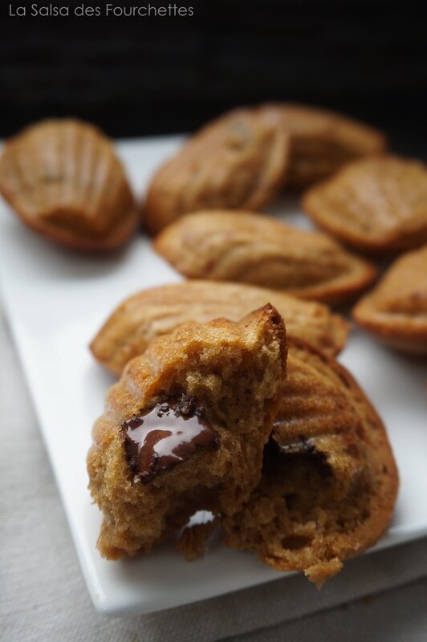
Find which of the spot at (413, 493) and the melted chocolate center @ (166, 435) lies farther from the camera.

The spot at (413, 493)

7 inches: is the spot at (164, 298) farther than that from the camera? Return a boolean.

True

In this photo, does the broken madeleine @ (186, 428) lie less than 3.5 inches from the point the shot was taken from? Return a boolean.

False

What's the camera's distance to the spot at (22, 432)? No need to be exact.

About 10 inches

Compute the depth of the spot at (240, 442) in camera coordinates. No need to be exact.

About 8 inches

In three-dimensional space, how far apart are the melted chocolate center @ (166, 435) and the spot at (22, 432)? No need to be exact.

About 3 inches

